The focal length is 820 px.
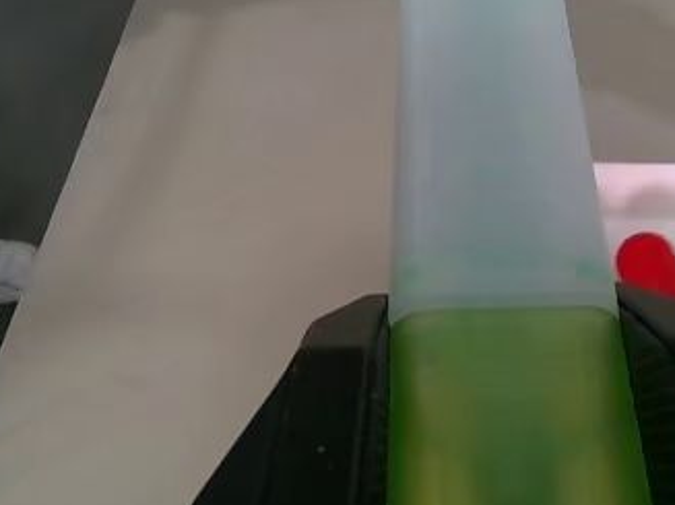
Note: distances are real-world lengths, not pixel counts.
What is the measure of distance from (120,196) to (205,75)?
7.3 cm

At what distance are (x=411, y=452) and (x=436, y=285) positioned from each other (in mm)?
19

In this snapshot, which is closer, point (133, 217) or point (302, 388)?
point (302, 388)

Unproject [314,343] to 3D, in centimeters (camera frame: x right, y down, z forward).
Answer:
(-0.2, 0.9, 8.3)

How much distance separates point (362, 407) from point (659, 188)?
7.88 inches

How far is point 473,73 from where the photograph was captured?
0.11 metres

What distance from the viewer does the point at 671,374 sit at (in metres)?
0.07

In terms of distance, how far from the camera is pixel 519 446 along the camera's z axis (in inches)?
3.00

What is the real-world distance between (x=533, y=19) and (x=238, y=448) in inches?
3.08

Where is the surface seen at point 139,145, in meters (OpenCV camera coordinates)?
(-0.070, -0.039, 0.302)

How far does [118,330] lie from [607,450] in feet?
0.62

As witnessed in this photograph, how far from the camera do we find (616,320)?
85mm

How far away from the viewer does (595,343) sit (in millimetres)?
82

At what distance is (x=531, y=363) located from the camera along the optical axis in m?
0.08

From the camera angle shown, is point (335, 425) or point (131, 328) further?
point (131, 328)

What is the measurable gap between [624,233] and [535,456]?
0.18 metres

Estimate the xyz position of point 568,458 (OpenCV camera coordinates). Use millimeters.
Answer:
(22, 19, 75)

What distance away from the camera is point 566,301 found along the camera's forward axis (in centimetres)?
8.6

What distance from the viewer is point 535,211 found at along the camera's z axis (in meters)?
0.10

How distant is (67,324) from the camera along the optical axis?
0.24 m
